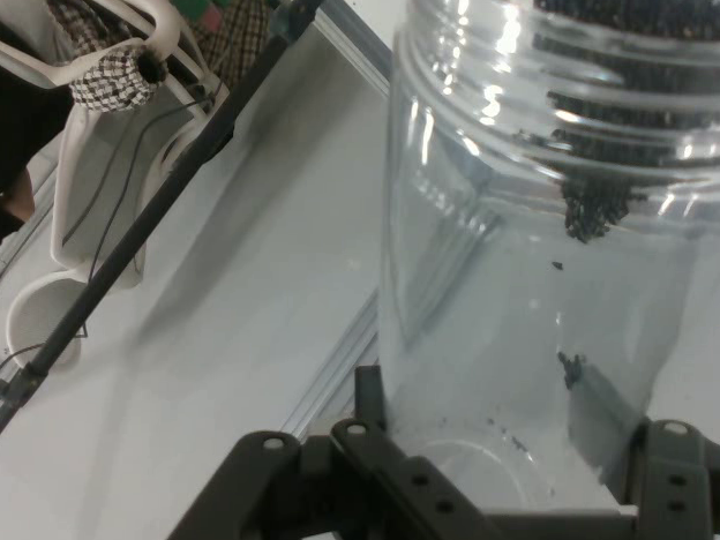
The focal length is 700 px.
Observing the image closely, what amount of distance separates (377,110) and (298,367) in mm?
682

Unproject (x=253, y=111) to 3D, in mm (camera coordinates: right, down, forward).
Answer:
(-331, -494, 2175)

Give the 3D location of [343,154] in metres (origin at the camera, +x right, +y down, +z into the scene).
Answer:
(-0.039, -0.271, 1.624)

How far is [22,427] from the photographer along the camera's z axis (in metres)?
1.926

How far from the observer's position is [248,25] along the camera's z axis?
2.052m

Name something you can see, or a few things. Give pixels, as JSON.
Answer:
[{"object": "jar wall", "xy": [501, 342]}]

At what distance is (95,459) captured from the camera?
156.2 centimetres

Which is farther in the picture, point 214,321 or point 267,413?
point 214,321

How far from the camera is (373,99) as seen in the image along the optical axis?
5.516ft

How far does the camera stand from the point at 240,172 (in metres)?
1.957

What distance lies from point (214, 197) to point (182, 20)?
47.8cm

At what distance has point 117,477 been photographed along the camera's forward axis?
145.8 centimetres

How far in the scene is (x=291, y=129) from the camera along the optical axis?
190.3 cm

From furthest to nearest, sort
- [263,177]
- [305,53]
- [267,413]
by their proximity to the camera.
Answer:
1. [305,53]
2. [263,177]
3. [267,413]

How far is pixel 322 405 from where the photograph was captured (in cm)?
105.2

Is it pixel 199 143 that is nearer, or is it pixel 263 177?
pixel 199 143

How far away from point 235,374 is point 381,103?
2.351ft

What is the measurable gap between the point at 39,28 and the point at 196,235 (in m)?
0.630
